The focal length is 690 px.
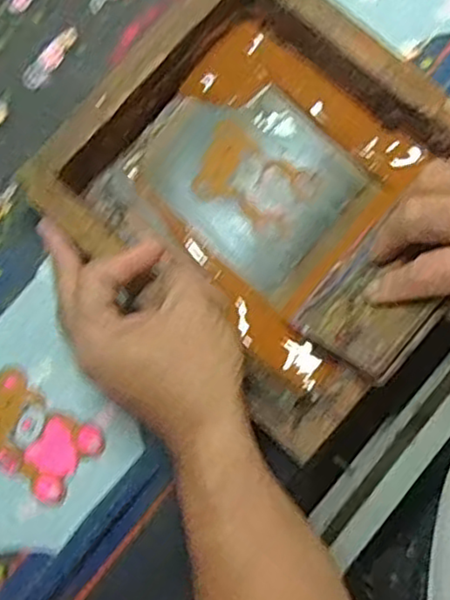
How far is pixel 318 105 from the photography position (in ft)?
1.611

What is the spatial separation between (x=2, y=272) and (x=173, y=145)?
153 mm

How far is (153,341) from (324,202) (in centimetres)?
17.5

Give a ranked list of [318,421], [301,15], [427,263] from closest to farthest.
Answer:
[427,263], [318,421], [301,15]

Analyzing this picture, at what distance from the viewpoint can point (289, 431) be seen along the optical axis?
0.416 m

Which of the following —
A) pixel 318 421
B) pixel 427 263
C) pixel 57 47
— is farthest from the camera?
pixel 57 47

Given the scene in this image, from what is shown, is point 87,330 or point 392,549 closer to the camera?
point 87,330

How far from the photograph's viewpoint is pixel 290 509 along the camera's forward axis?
0.394 meters

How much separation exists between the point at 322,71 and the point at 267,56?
4.2 centimetres

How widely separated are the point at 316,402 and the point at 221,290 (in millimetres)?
105

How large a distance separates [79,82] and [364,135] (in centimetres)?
21.4

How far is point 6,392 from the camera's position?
18.91 inches

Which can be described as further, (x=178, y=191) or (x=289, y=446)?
(x=178, y=191)

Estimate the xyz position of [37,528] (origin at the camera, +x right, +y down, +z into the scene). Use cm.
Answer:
(-12.4, 15.2, 46.1)

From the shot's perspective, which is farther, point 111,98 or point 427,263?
point 111,98

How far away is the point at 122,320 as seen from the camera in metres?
0.396

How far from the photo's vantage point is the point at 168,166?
1.620 feet

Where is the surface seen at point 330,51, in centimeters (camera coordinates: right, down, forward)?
(7.2, -16.9, 46.3)

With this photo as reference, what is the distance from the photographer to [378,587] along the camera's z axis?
0.451 metres

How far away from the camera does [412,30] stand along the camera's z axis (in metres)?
0.501

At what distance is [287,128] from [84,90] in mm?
155

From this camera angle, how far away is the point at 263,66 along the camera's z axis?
499mm

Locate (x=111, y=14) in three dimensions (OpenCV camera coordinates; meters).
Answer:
(-0.086, -0.216, 0.523)
